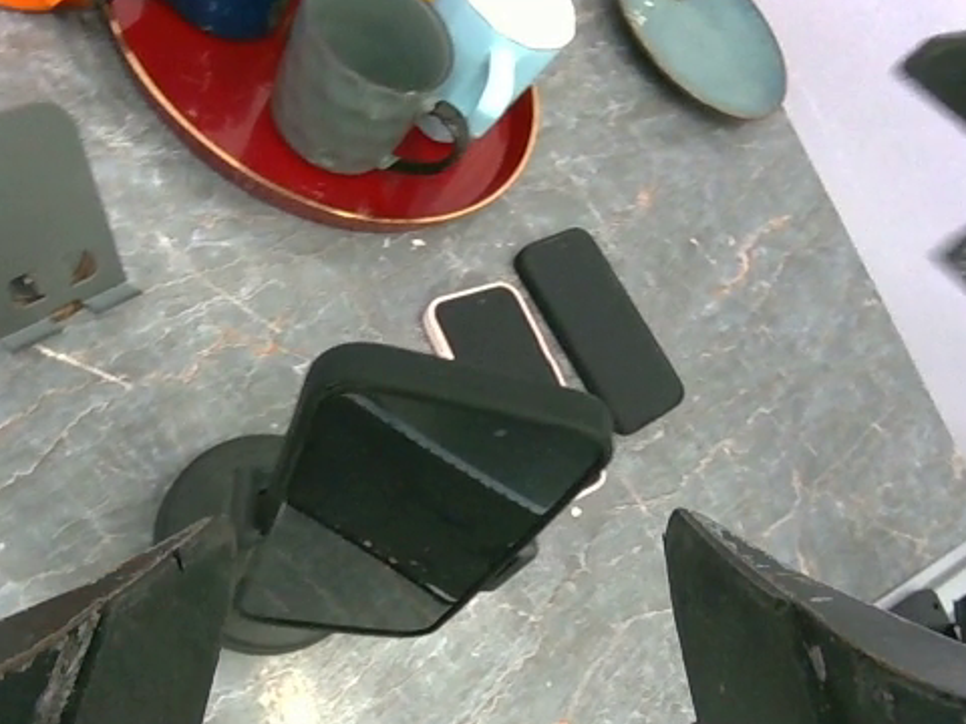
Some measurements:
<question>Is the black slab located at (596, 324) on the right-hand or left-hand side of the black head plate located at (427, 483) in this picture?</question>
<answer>Right</answer>
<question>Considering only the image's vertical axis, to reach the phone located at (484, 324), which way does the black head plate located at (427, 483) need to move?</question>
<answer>Up</answer>
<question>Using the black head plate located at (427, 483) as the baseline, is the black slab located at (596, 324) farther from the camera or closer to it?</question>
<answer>Farther</answer>
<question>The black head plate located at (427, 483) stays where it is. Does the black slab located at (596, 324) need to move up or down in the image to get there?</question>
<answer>Down</answer>
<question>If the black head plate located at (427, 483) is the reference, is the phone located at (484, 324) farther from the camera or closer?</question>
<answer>Farther</answer>
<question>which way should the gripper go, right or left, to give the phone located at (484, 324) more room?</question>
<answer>Left</answer>
